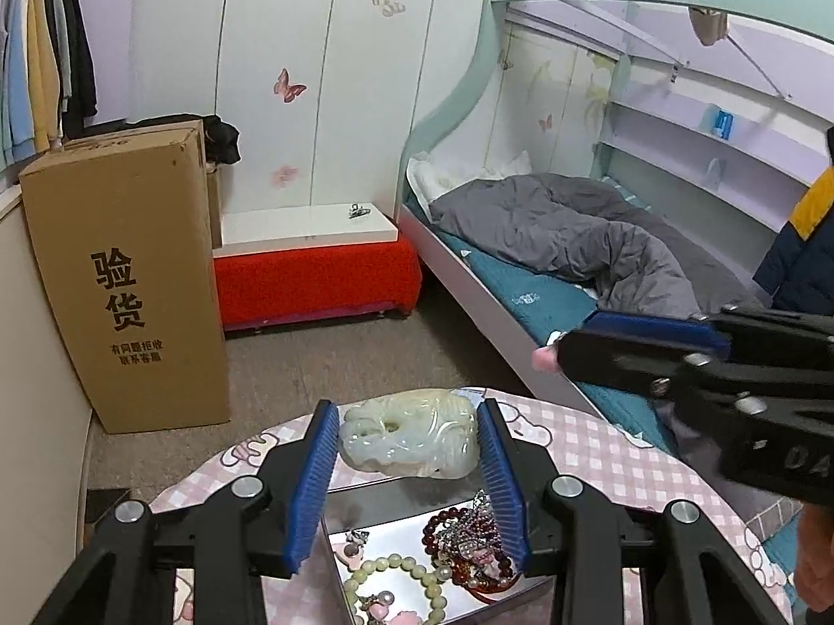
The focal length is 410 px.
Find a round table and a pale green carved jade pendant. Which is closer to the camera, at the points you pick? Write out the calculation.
Round table: at (590, 450), depth ≈ 33.2 cm
Pale green carved jade pendant: at (409, 440), depth ≈ 11.5 cm
Compare the depths: 11.5 < 33.2
Closer to the camera: pale green carved jade pendant
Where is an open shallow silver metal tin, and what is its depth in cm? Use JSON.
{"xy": [379, 499], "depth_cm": 22.5}
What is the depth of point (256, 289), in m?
1.31
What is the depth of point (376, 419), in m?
0.12
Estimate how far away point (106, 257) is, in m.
0.73
